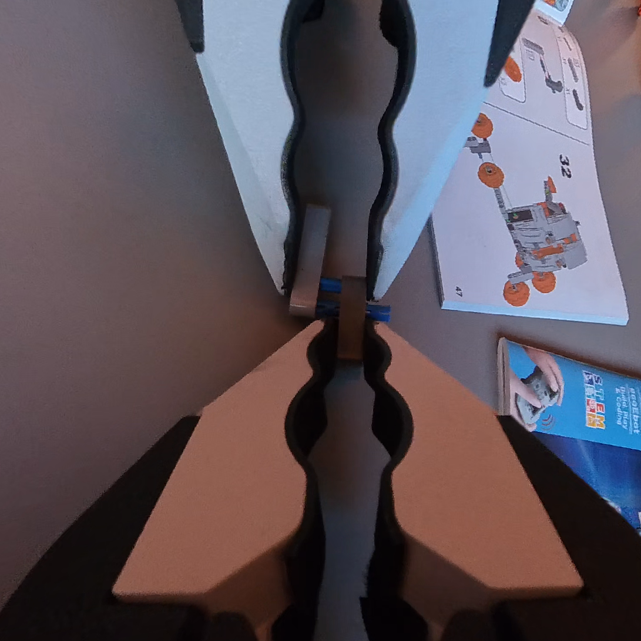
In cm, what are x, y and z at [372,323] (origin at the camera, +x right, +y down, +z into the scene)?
(1.5, 0.1, 12.9)

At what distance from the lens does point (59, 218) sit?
13.2 cm

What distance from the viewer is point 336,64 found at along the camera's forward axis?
0.194 meters

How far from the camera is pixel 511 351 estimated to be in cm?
18.3

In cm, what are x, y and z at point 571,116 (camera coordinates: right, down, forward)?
(13.7, -10.9, 25.8)

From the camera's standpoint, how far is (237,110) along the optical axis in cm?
12.5

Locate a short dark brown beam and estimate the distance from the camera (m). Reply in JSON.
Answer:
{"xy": [351, 320], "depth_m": 0.141}

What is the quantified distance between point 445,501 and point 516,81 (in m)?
0.235

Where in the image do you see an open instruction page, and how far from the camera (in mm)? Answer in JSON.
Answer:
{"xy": [526, 198], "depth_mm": 223}

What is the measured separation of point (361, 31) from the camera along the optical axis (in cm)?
20.6

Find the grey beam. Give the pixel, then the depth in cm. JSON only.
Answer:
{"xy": [315, 247], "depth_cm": 15.2}

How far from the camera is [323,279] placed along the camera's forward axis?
0.148m

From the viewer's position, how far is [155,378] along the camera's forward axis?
129 millimetres

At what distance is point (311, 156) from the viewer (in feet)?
0.574

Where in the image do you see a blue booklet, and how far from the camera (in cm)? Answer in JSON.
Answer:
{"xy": [605, 436], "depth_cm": 19.4}
